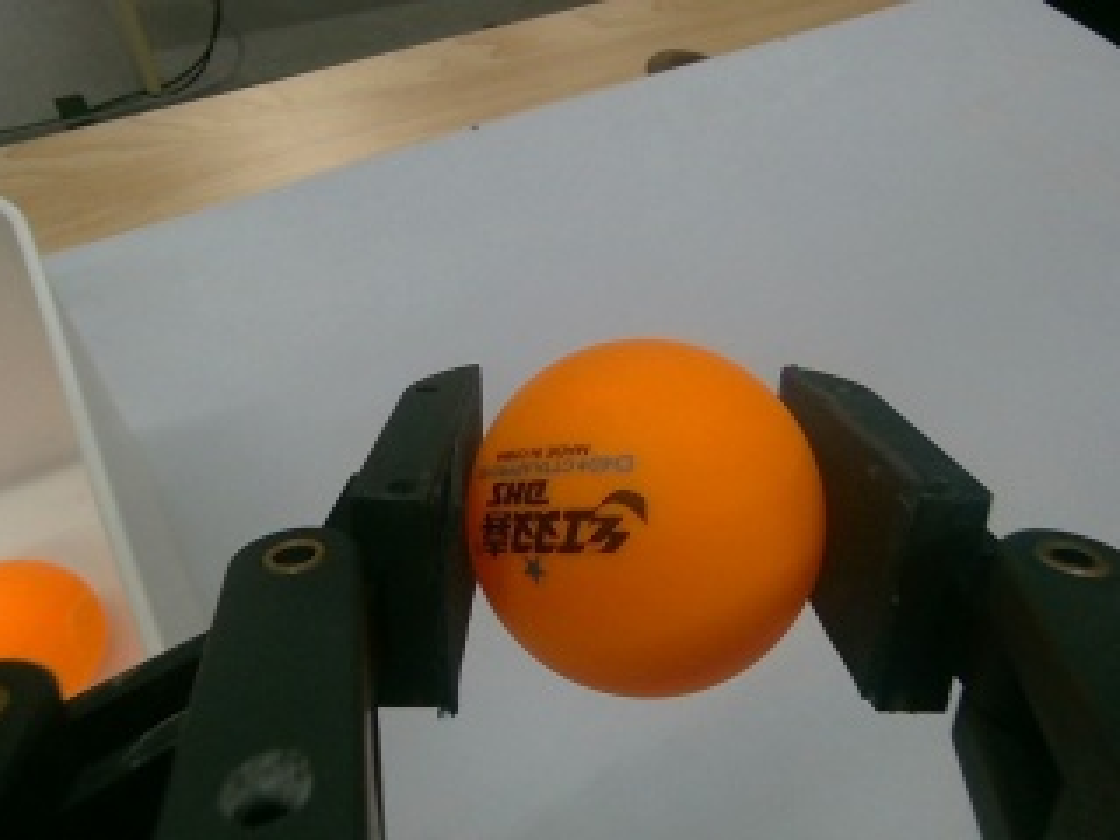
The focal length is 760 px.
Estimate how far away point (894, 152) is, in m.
0.38
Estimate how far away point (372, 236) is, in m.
0.31
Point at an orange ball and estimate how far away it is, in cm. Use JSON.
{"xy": [649, 505], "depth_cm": 7.9}
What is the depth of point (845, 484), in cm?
8.6
